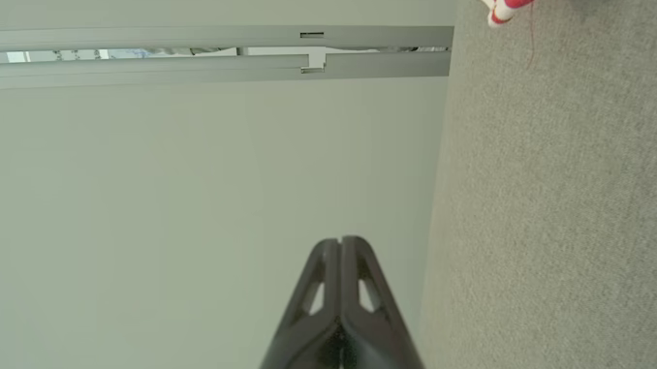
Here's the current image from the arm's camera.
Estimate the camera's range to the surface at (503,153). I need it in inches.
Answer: 11.8 in
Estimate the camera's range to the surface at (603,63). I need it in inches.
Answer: 8.0 in
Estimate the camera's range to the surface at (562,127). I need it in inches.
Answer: 9.2 in
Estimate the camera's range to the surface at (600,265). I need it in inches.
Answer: 8.2 in
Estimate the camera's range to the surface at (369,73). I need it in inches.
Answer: 29.5 in
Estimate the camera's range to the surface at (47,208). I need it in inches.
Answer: 31.6 in
